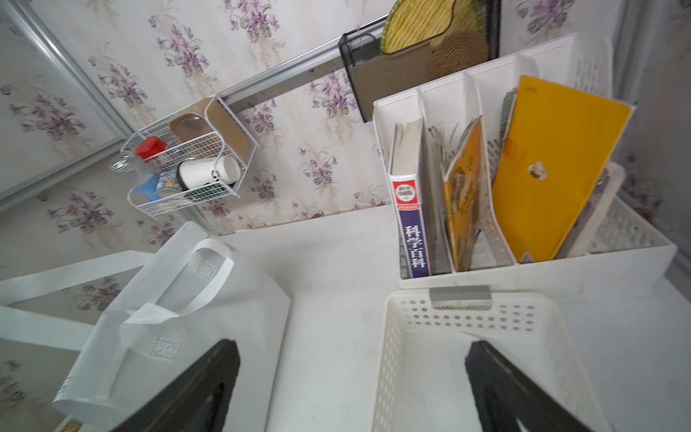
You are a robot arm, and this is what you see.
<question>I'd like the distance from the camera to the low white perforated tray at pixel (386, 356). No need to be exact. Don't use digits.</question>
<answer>thirty-three centimetres</answer>
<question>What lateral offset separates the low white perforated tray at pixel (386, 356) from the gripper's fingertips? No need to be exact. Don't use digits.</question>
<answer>right: five centimetres</answer>
